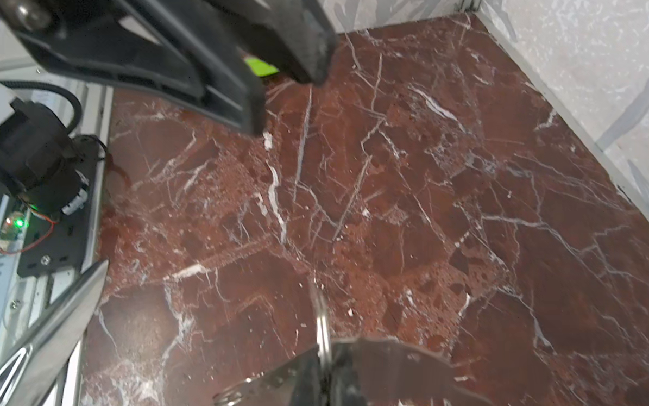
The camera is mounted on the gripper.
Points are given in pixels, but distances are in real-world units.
From the spot at (x=643, y=225) to the spot at (x=384, y=187) it is 34.1 cm.
Checking the spot at (x=17, y=382) against the spot at (x=509, y=244), the farther from the camera turns out to be the spot at (x=509, y=244).
The spot at (x=643, y=225) appears at a camera distance of 49.4 cm.
Out of the spot at (x=24, y=345) and the spot at (x=384, y=187), the one further from the camera is the spot at (x=384, y=187).
From the viewpoint of this photo, the spot at (x=347, y=214) is 49.7 cm away.
Relative to the camera, the spot at (x=629, y=118) sits at a depth of 52.5 cm.
